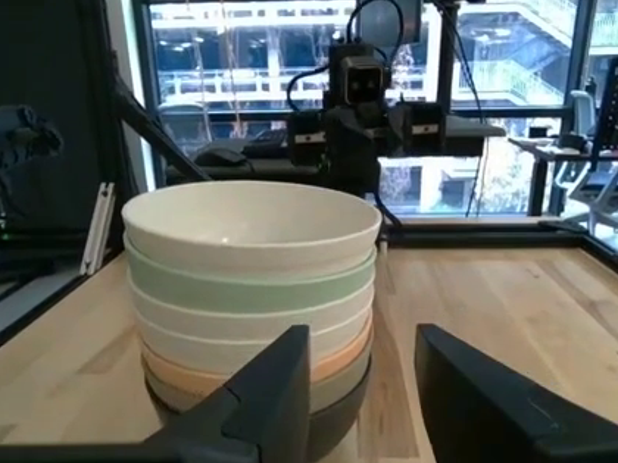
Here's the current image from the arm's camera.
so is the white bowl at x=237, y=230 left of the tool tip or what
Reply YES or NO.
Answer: YES
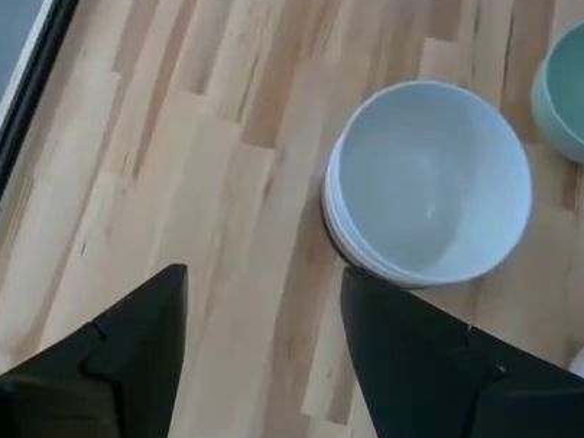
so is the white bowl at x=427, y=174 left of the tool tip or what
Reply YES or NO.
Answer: NO
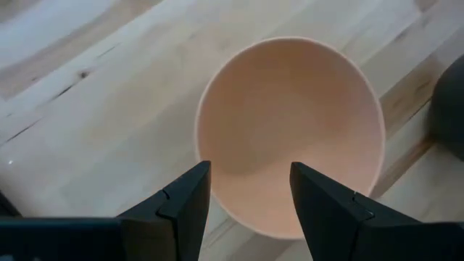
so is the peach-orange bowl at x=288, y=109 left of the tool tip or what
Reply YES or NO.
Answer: NO
